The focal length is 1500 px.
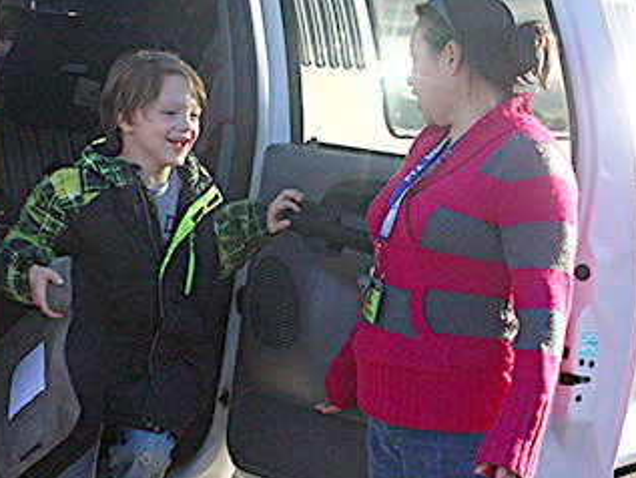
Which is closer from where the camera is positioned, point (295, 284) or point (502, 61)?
point (502, 61)

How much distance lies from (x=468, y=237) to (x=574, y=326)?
45cm

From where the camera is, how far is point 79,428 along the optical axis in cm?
366

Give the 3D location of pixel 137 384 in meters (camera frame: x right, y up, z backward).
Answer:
(-0.46, -0.37, -3.81)

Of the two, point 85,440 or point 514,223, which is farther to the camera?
point 85,440

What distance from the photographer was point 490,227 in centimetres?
308

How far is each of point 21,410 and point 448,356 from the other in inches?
43.6

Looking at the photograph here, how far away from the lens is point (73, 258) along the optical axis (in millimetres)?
3719

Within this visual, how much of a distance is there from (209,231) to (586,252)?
1008 millimetres

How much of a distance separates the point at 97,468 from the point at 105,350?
0.46 m

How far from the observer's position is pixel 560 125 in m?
4.75

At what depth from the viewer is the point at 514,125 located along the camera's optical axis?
123 inches

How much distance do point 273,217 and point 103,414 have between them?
0.66m

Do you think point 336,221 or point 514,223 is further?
point 336,221

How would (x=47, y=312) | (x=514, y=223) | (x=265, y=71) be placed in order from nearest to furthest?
(x=514, y=223), (x=47, y=312), (x=265, y=71)

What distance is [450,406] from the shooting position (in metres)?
3.12

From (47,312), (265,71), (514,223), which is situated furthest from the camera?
(265,71)

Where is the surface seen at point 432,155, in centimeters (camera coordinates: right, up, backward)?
(25, 18, -328)

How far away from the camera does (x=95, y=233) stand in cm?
370

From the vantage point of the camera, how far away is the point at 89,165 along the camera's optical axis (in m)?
3.75

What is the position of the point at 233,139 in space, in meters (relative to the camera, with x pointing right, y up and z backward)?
(-0.24, 0.28, -4.29)

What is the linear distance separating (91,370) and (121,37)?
1532 millimetres

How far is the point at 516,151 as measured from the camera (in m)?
3.07
